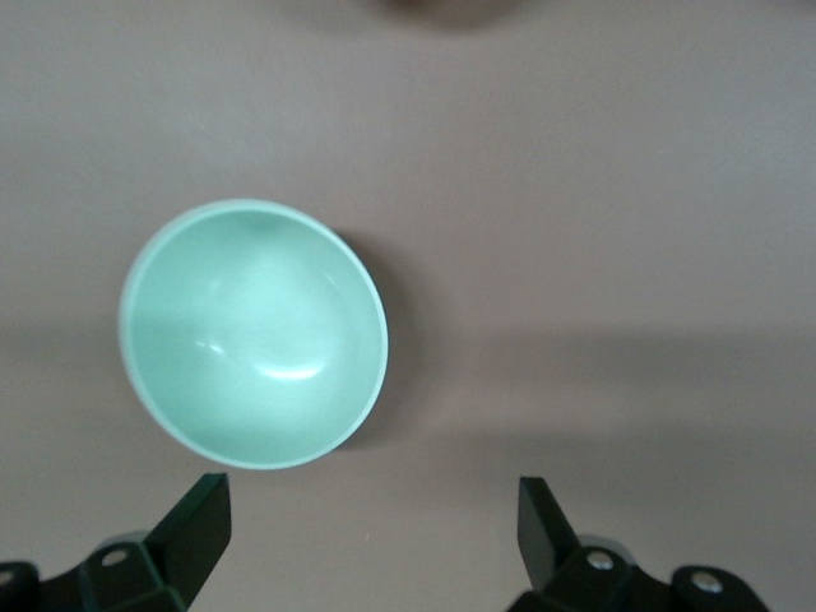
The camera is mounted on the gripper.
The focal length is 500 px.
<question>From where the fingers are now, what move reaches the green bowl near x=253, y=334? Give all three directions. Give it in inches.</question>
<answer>Your fingertips get to the green bowl near x=253, y=334 if you move the hand 3.2 in to the left, 1.1 in up and 5.2 in forward.</answer>
